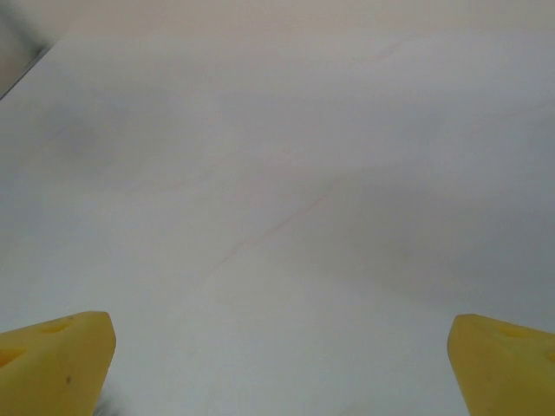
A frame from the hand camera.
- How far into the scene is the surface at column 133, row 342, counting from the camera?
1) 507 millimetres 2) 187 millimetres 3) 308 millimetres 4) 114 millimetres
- 3)
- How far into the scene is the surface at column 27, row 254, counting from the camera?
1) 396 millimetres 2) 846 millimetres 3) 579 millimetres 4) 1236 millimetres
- 1)
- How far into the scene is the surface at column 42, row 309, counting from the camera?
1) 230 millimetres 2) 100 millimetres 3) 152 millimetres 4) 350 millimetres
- 4)
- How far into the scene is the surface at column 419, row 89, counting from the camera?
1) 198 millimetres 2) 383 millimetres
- 2)
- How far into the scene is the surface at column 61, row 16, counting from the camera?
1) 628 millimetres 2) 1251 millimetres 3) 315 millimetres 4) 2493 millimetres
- 1)
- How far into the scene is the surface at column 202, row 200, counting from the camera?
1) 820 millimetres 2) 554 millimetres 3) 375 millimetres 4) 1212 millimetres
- 3)
